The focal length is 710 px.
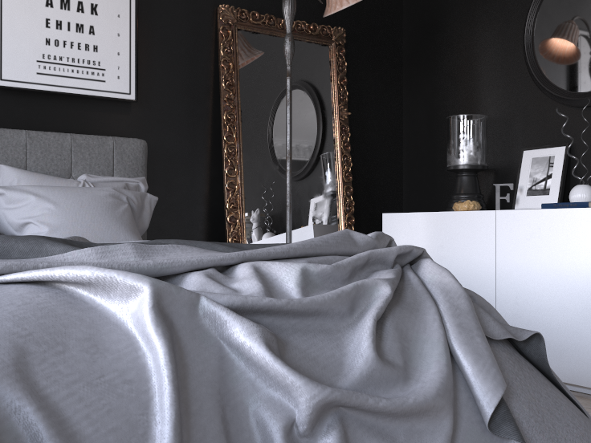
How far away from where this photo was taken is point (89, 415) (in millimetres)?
1237

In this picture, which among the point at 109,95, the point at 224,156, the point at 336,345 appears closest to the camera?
the point at 336,345

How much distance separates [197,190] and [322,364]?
118 inches

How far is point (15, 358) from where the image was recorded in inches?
49.2

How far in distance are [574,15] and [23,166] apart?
316 cm

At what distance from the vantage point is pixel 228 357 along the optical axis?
1465 millimetres

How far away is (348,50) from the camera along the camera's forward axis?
5.07 metres

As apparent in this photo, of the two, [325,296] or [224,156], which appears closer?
[325,296]

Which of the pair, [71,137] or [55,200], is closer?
[55,200]

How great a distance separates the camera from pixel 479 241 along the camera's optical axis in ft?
12.6

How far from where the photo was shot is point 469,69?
15.7ft

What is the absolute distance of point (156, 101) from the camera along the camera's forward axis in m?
4.27

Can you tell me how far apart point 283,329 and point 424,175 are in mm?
3736

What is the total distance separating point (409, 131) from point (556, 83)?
1319mm

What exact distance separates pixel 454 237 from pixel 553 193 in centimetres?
67

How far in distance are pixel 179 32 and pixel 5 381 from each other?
3.47m

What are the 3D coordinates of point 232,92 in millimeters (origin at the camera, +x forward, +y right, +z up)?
(4438, -392, 801)

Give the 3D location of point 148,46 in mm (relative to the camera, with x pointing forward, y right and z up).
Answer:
(4242, -873, 1036)

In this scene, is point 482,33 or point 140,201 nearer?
point 140,201

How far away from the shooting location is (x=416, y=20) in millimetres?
5238

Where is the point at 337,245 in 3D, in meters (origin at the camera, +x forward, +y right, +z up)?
(2.08, 0.12, -0.07)

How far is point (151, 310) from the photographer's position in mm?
1399

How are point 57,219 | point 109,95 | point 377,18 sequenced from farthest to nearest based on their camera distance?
point 377,18
point 109,95
point 57,219
